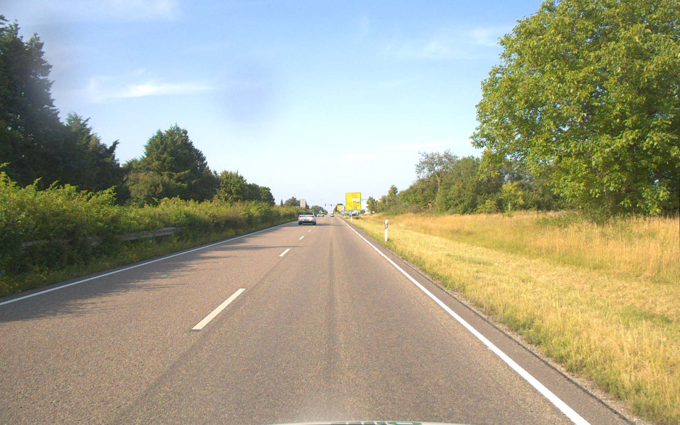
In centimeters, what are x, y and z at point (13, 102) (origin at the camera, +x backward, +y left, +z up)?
(-4386, 2548, 778)

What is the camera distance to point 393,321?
818cm

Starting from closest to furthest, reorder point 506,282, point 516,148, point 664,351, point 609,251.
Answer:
1. point 664,351
2. point 506,282
3. point 609,251
4. point 516,148

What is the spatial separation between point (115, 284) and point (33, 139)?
148 ft

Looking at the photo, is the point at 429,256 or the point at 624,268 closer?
the point at 624,268

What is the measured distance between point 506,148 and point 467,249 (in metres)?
6.40

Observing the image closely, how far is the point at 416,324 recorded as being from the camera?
7.91 m

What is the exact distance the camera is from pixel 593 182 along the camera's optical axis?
23.3 m

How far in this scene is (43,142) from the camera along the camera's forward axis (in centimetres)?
5105

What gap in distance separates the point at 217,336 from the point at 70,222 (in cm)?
884

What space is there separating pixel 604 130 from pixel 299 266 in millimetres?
16476

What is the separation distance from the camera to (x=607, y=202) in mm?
25608

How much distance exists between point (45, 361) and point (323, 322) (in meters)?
3.49

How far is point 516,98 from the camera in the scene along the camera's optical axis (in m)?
22.2

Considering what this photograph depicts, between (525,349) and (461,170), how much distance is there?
7424cm

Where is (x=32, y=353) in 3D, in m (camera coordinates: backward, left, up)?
(-6.15, 3.36, -1.48)

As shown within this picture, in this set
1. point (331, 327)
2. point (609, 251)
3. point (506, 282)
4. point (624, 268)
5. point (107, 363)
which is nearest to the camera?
point (107, 363)

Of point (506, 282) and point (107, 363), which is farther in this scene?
point (506, 282)

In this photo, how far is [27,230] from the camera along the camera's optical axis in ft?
38.2

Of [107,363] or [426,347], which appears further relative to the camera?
[426,347]

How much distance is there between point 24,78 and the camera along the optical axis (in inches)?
1906

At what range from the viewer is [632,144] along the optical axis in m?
21.1

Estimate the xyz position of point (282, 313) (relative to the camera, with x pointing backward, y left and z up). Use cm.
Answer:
(-870, 96, -152)
